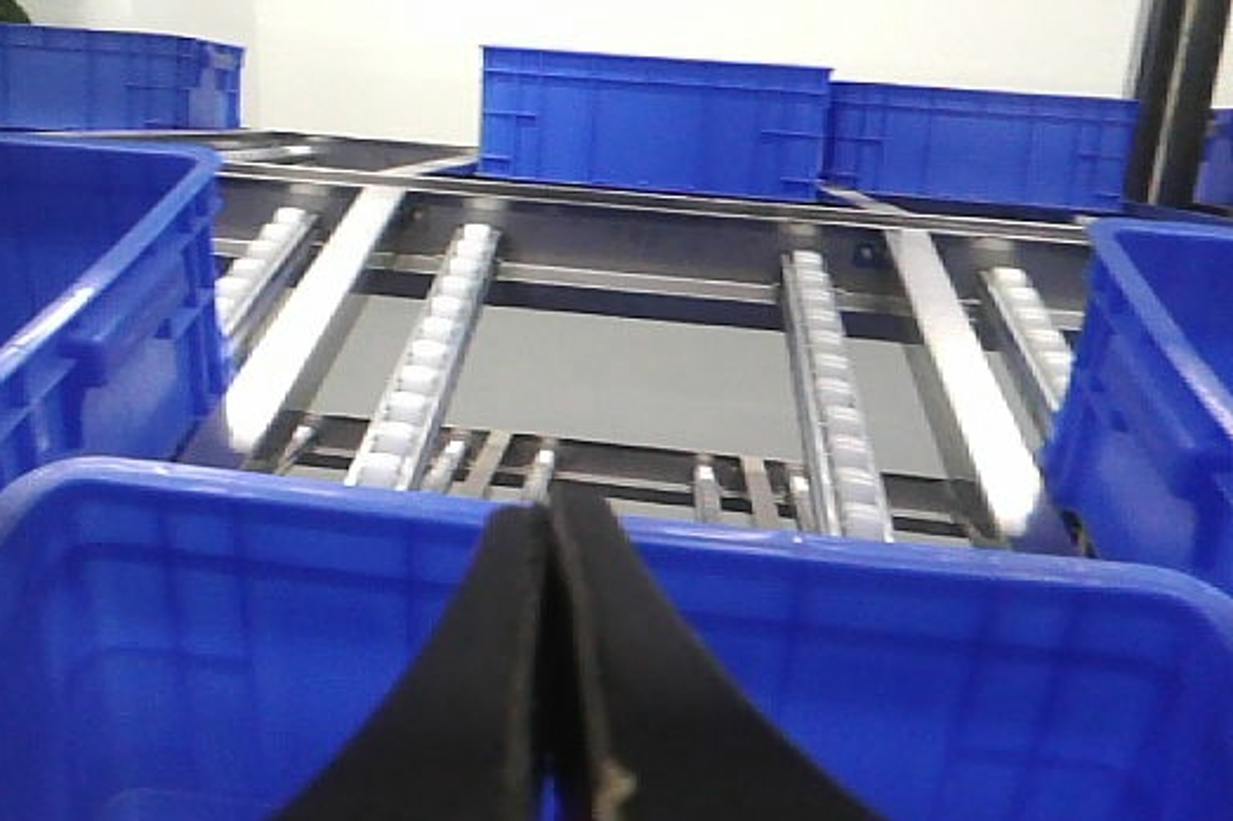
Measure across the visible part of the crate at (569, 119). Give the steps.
True size ≈ 41.8 cm
Opposite edges: (485, 113), (824, 135)
Size in the image = √((824 - 485)² + (135 - 113)²) = 340 px
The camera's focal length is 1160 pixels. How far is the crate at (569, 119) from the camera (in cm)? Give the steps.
Depth = focal length · true size / size in the image = 1160 · 41.8 / 340 = 142.6 cm
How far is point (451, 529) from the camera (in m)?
0.42
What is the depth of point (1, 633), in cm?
39.9
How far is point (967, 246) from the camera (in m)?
1.04
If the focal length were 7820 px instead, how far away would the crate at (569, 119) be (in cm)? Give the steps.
Depth = focal length · true size / size in the image = 7820 · 41.8 / 340 = 961.4 cm
